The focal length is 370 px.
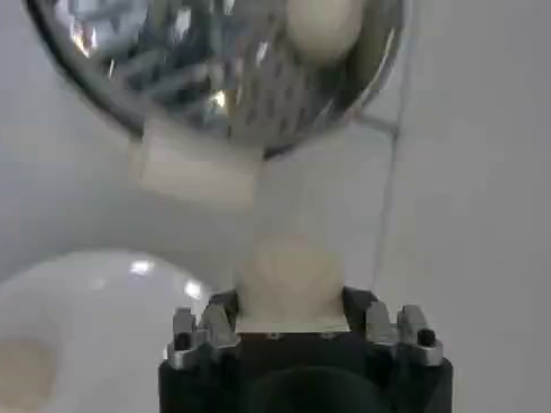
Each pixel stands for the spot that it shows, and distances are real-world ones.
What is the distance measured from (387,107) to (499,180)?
0.256 m

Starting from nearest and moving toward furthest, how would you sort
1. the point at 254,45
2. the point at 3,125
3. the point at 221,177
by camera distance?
the point at 221,177, the point at 254,45, the point at 3,125

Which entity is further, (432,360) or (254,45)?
(254,45)

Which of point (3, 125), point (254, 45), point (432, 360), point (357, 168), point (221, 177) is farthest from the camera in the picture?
point (357, 168)

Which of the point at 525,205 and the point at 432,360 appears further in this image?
the point at 525,205

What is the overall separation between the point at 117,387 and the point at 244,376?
13.91 inches

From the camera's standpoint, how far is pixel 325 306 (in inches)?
7.31

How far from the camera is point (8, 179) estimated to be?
1.228 ft

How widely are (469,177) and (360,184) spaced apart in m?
0.221

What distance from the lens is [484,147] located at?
654 millimetres

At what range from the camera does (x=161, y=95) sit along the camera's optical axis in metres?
0.299

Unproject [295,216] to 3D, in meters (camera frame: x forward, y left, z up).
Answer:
(0.510, -0.028, -0.013)

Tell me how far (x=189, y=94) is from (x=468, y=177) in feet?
1.706

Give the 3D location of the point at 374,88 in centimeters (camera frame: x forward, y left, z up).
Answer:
(29.8, -7.9, 9.4)

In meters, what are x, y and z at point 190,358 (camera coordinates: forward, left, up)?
(0.121, 0.028, -0.050)

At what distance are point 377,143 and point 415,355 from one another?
489mm

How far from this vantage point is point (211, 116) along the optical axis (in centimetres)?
31.9

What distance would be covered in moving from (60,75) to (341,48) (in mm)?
300

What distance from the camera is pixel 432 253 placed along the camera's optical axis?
1.954 feet

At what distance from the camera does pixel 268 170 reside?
0.499 metres

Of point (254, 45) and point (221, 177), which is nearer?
point (221, 177)

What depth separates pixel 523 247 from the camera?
66.4 cm

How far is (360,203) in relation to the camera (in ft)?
1.827
